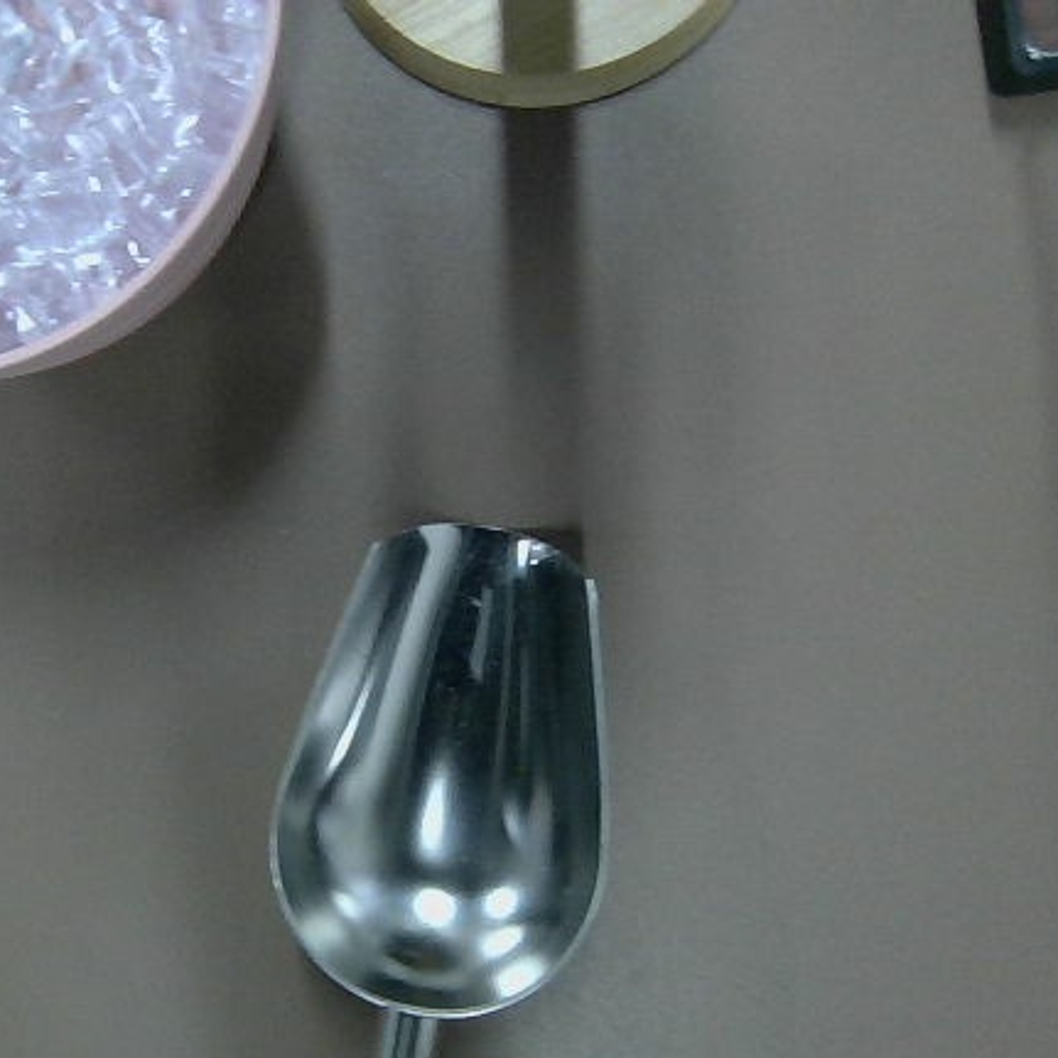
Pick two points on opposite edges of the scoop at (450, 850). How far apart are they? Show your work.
Physical size ≈ 10.1 cm
Endpoints: (271, 850), (602, 850)
Size in the image = 602 − 271 = 331 px
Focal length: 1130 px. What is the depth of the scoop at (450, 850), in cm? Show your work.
Depth = focal length × physical size ÷ size in the image = 1130 × 10.1 ÷ 331 = 34.5 cm
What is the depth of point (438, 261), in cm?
37.7
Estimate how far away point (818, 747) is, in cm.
36.3
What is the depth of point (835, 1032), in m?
0.361
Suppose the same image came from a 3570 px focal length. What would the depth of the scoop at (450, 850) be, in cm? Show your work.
Depth = focal length × physical size ÷ size in the image = 3570 × 10.1 ÷ 331 = 108.9 cm
